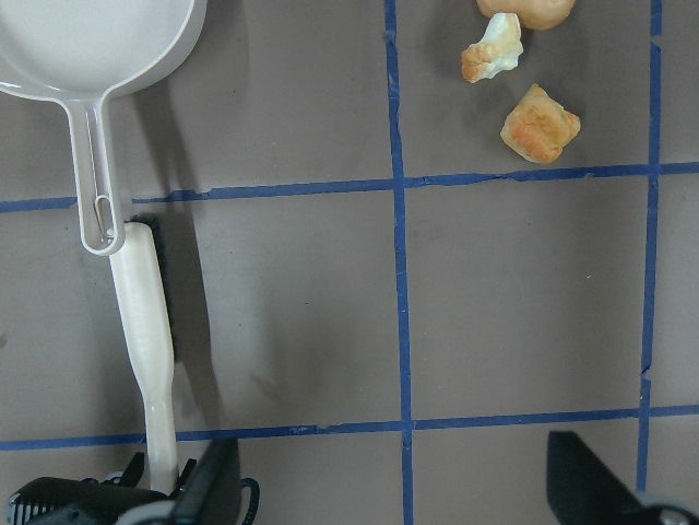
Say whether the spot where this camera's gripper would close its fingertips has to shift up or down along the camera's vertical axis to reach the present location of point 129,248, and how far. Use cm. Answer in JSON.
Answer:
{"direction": "up", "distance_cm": 6.9}

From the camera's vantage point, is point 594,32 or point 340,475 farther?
point 340,475

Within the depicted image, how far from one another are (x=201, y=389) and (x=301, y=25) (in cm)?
35.6

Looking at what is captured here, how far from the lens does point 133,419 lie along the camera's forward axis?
0.508 meters

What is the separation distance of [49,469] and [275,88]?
44.5cm

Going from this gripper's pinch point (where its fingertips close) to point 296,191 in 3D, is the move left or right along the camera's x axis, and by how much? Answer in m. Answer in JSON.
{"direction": "left", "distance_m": 0.063}

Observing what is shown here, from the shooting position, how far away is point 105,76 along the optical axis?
0.459m

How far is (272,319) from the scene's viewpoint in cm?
49.2

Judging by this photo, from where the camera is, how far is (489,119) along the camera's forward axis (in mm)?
463

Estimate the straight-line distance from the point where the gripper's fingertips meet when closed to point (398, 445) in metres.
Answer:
0.374

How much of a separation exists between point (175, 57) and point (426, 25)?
0.723 ft

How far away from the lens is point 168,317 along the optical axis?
19.38 inches

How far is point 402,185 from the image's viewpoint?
0.472 meters

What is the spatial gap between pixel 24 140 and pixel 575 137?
50.8 centimetres

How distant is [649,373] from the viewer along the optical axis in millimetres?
499

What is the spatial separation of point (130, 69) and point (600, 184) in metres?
0.443

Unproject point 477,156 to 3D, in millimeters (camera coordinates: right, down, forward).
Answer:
(116, -97, 468)

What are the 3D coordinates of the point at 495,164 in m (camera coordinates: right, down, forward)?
(0.132, -0.090, 0.469)

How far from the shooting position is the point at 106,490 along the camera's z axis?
1.038 ft

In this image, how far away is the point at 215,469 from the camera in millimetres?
126

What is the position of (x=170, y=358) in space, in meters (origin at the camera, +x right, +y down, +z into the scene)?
(-0.160, 0.084, 0.449)

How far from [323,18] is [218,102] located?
120 mm

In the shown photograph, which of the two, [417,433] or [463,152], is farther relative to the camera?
[417,433]

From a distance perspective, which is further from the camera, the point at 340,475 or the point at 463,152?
the point at 340,475

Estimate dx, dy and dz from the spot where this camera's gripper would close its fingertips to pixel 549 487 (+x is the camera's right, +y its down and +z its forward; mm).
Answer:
(45, 6, -16)
